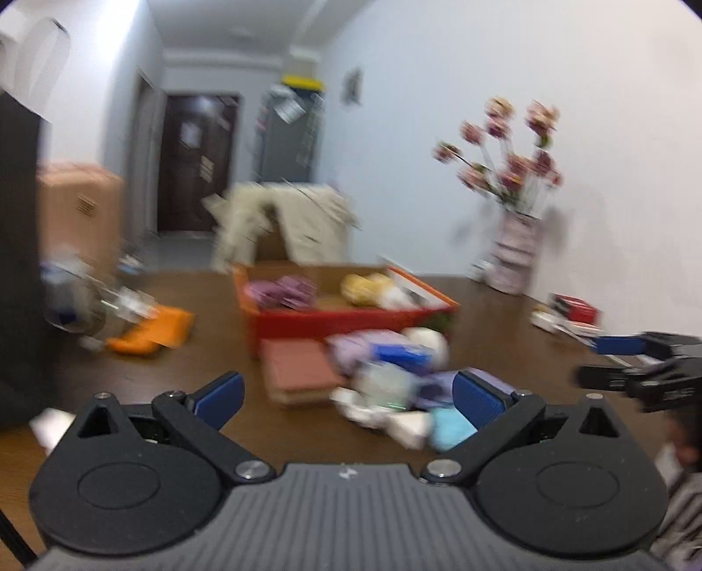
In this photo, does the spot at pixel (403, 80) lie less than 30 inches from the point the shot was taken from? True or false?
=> False
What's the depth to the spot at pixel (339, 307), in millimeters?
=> Roughly 627 millimeters.
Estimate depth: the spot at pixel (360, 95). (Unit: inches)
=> The spot at pixel (360, 95) sits about 81.0 inches away.
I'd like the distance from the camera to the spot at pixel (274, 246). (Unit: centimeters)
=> About 126.6 centimeters from the camera.
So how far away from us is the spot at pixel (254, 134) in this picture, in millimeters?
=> Its depth is about 4199 millimeters.
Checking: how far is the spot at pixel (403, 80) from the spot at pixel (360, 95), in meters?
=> It comes to 0.618 meters.
